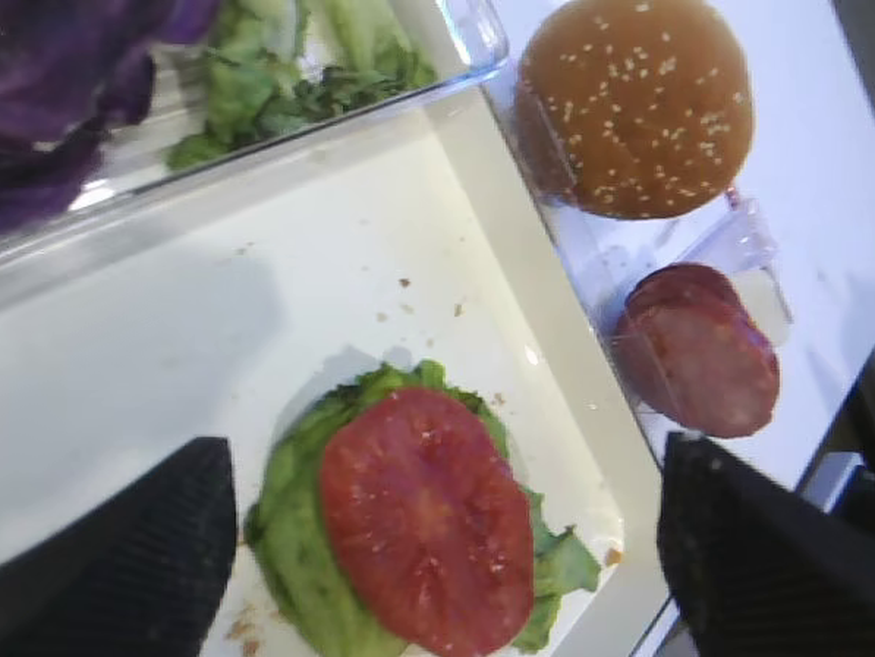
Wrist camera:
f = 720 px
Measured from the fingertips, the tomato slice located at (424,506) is 9.0 centimetres away.
